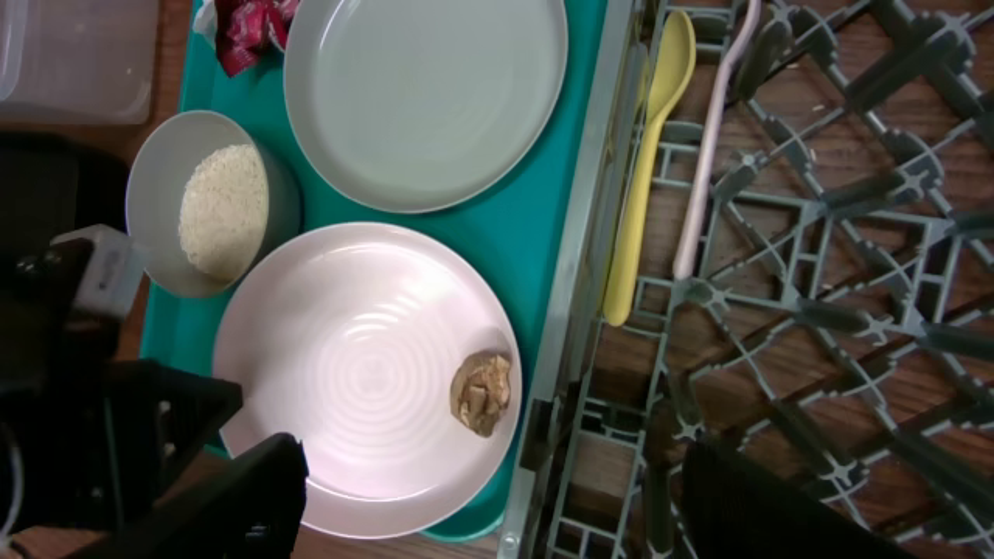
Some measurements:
**Question:** Taking the red wrapper as the fixed target, in which direction, right or left, must the white plate seen at <423, 78> travel within the frame?
**Answer:** left

**Question:** Is advancing the gripper 56 cm enough to take its fingertips past the white plate seen at <423, 78>?
**Answer:** yes

